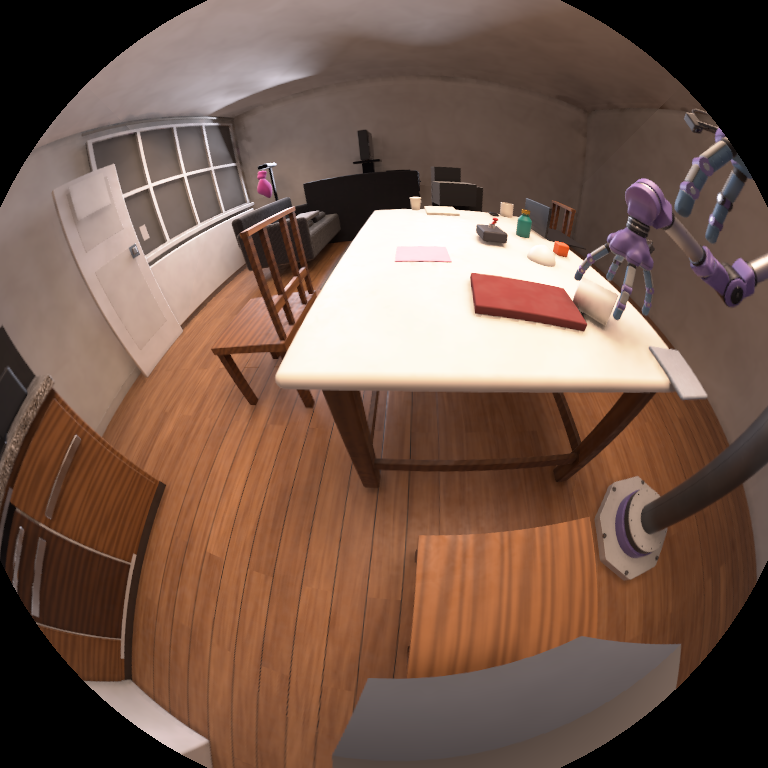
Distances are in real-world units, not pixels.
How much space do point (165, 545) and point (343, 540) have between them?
1008mm

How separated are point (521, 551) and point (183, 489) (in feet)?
5.069

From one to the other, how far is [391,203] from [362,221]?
1.623 ft

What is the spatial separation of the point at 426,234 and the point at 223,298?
2.692m

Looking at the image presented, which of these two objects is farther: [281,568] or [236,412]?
[236,412]

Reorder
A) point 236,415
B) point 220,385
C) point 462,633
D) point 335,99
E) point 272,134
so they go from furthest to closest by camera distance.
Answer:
1. point 272,134
2. point 335,99
3. point 220,385
4. point 236,415
5. point 462,633

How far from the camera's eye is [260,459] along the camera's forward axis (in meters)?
1.141

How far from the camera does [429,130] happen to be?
7.631 ft

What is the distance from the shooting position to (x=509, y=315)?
490 mm

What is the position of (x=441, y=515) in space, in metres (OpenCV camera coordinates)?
(0.232, 0.530, 0.916)

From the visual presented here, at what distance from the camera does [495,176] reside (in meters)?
2.724

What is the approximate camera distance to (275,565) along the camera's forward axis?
0.795 meters

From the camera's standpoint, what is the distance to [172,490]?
100.2 cm

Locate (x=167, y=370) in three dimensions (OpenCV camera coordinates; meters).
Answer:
(-1.977, -0.123, 1.734)

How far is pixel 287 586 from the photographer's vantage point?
736mm

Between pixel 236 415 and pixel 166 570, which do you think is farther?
pixel 236 415

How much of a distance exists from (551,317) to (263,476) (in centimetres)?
127.6

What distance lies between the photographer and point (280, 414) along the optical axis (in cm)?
132.4

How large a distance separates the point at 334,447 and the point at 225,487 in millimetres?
617

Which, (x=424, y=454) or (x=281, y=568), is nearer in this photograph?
(x=281, y=568)

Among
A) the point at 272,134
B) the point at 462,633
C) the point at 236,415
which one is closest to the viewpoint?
the point at 462,633

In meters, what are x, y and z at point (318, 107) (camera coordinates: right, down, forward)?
(-0.967, -4.083, 2.053)

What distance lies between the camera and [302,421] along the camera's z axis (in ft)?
4.212
